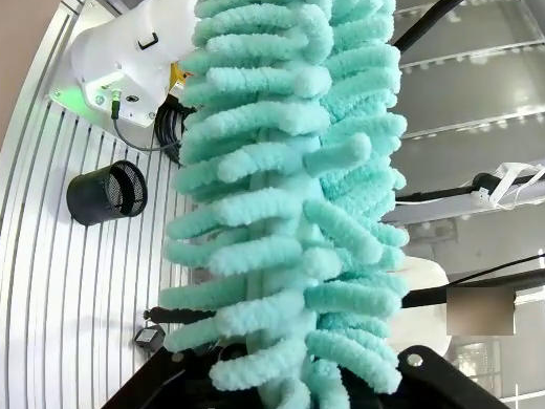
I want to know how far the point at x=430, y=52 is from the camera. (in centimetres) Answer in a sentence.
The estimated depth of the point at x=430, y=52 from the camera is 257 centimeters.

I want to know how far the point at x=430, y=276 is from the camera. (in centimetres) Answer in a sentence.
The estimated depth of the point at x=430, y=276 from the camera is 129 centimeters.

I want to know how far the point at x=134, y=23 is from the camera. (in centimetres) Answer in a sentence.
The estimated depth of the point at x=134, y=23 from the camera is 48 centimeters.

